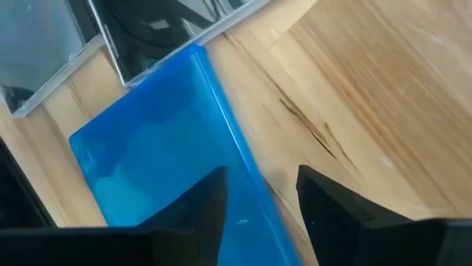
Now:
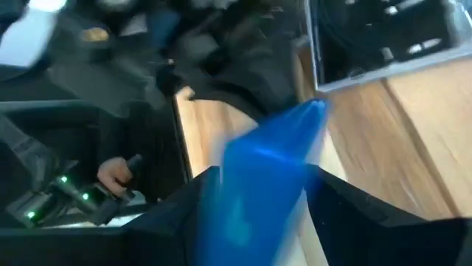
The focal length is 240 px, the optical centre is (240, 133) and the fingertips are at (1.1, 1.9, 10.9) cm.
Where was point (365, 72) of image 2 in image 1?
[157, 61]
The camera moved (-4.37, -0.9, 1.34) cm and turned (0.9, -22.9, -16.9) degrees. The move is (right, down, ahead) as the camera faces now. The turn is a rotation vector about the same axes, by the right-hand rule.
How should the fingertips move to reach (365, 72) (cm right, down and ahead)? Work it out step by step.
In image 1: (157, 61)
Lens distortion: small
Corrected for the turn = (157, 61) rotated by (-0.9, 22.9, 16.9) degrees = (278, 61)
Parallax in x = 278 − 365 = -87 px
Pixels from centre = 278 − 240 = 38 px
Depth = (focal length × move right − pixels from centre × move ahead) ÷ parallax = (240 × (-4.37) − 38 × 1.34) ÷ (-87) = (-1048.8 − 50.92) ÷ (-87) = -1099.72 ÷ (-87) = 12.6 cm
Right of the camera = (x − centre x) × depth ÷ focal length = (365 − 240) × 12.6 ÷ 240 = 6.6 cm
Down from the camera = (y − centre y) × depth ÷ focal length = (72 − 133) × 12.6 ÷ 240 = -3.2 cm
Offset = (right, down, depth) − fingertips = (6.6, -3.2, 12.6) − (1.1, 1.9, 10.9) = (5.5, -5.1, 1.7) cm
Between the fingers? no
